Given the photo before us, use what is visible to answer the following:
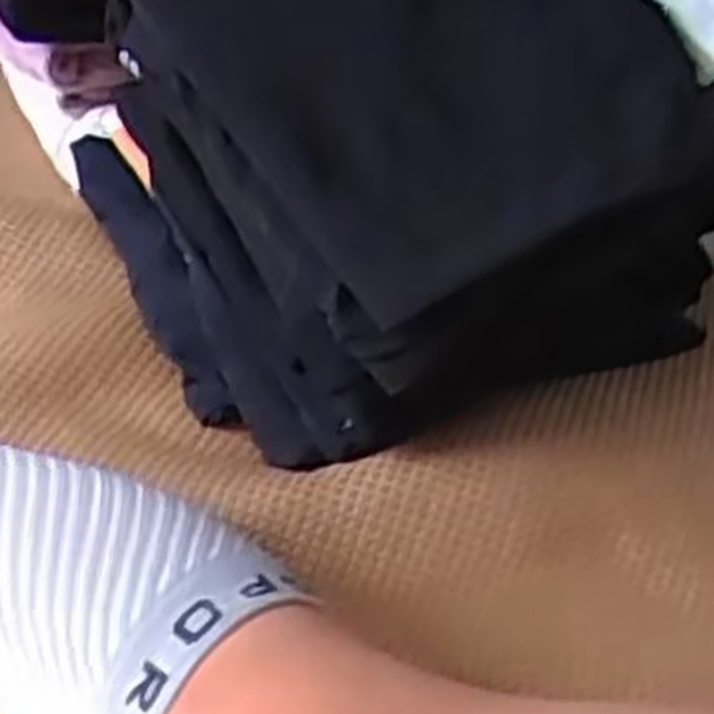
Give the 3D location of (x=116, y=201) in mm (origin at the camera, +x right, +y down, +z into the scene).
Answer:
(-135, -87, 698)

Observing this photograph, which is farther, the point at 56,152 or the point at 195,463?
the point at 56,152

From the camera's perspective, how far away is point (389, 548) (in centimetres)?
58.6

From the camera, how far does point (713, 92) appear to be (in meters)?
0.607

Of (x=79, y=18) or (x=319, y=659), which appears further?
(x=79, y=18)

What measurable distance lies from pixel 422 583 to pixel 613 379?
0.169 metres

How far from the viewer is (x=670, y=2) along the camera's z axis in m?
0.620

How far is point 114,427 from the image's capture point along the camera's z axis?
633 millimetres

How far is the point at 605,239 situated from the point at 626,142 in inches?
1.91

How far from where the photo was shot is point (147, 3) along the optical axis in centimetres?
55.0

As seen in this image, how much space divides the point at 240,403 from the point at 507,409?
0.135 meters

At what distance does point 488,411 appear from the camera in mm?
632

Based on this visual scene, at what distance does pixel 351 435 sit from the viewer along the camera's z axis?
0.593 m

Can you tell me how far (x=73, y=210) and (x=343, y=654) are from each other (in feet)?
1.242

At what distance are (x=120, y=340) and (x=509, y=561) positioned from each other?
237 millimetres

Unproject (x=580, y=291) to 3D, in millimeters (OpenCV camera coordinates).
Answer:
(99, -29, 560)

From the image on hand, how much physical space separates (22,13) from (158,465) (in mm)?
254

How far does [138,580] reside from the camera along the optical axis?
1.512 ft

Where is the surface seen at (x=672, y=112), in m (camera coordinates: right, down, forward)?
(0.145, -0.113, 0.582)

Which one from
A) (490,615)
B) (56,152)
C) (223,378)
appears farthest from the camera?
(56,152)

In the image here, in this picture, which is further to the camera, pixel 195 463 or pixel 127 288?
pixel 127 288

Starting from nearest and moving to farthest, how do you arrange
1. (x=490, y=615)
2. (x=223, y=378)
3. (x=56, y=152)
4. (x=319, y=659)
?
1. (x=319, y=659)
2. (x=490, y=615)
3. (x=223, y=378)
4. (x=56, y=152)

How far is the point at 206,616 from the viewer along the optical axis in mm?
452
